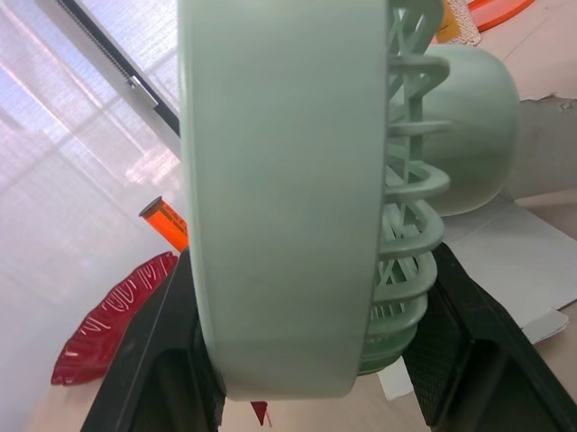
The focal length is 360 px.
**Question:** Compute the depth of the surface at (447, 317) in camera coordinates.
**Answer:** The surface at (447, 317) appears at a camera distance of 6.2cm.

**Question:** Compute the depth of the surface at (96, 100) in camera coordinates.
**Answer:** The surface at (96, 100) appears at a camera distance of 73.8cm.

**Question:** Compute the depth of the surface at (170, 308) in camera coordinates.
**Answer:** The surface at (170, 308) appears at a camera distance of 6.3cm.

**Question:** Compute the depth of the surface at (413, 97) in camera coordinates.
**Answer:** The surface at (413, 97) appears at a camera distance of 6.9cm.

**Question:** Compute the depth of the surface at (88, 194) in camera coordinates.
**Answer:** The surface at (88, 194) appears at a camera distance of 78.2cm.

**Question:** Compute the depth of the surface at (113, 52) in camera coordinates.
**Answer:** The surface at (113, 52) appears at a camera distance of 71.4cm.

